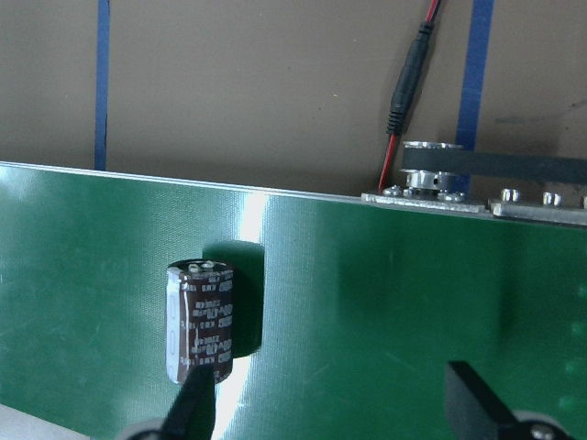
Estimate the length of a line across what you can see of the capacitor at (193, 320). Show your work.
Physical size ~ 3.0 cm
Endpoints: (166, 320), (231, 322)
Size in pixels = sqrt((231 - 166)**2 + (322 - 320)**2) = 65 px
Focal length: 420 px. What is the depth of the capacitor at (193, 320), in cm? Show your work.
Depth = focal length * physical size / size in pixels = 420 * 3.0 / 65 = 19.4 cm
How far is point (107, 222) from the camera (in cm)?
22.3
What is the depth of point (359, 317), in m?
0.185
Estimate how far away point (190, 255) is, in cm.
21.0
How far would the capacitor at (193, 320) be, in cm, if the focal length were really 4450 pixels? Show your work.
Depth = focal length * physical size / size in pixels = 4450 * 3.0 / 65 = 205.4 cm
